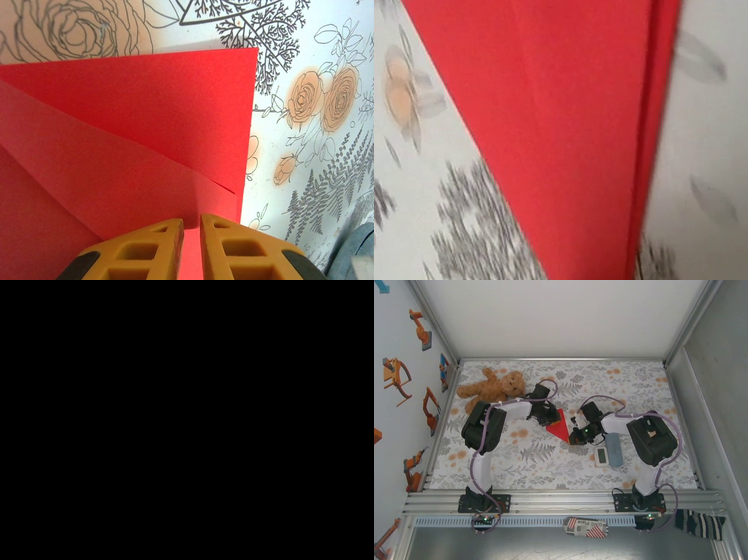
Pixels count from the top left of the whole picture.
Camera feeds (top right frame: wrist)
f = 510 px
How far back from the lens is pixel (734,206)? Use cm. 6.8cm
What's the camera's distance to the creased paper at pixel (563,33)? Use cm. 7.8cm
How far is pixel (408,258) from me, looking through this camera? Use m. 0.129m
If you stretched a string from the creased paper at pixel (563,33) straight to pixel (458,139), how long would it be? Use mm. 37mm
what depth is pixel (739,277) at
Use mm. 70mm
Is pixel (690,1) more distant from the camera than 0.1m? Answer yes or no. No
